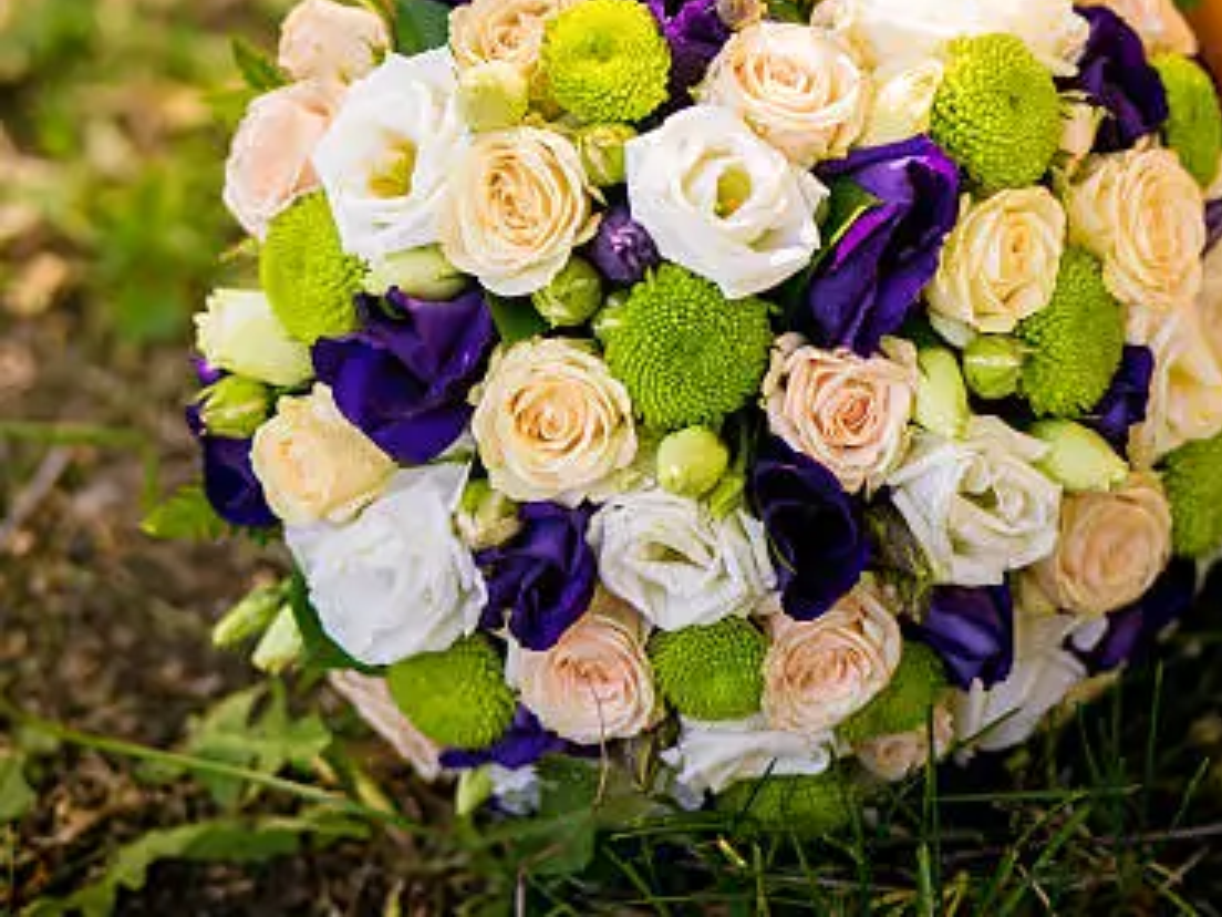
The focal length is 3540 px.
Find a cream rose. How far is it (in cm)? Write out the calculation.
Position in the image: (722, 201)
Opposite edges: (635, 137), (805, 264)
Span in pixels = √((805 − 635)² + (264 − 137)²) = 212 px
Physical span ≈ 4.1 cm
Distance = focal length × physical span ÷ span in pixels = 3540 × 4.1 ÷ 212 = 68.5 cm
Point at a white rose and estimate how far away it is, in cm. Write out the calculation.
Position in the image: (393, 154)
Opposite edges: (363, 257), (423, 54)
Span in pixels = √((423 − 363)² + (257 − 54)²) = 212 px
Physical span ≈ 4.2 cm
Distance = focal length × physical span ÷ span in pixels = 3540 × 4.2 ÷ 212 = 70.1 cm
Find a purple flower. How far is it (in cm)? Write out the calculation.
Position in the image: (881, 240)
Opposite edges: (838, 347), (924, 137)
Span in pixels = √((924 − 838)² + (347 − 137)²) = 227 px
Physical span ≈ 4.5 cm
Distance = focal length × physical span ÷ span in pixels = 3540 × 4.5 ÷ 227 = 70.2 cm
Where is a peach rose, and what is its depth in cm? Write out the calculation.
Position in the image: (552, 423)
Opposite edges: (513, 347), (589, 493)
Span in pixels = √((589 − 513)² + (493 − 347)²) = 165 px
Physical span ≈ 3.2 cm
Distance = focal length × physical span ÷ span in pixels = 3540 × 3.2 ÷ 165 = 68.7 cm
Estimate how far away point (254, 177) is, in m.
0.743
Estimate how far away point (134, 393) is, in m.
0.967
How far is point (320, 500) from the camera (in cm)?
72.0
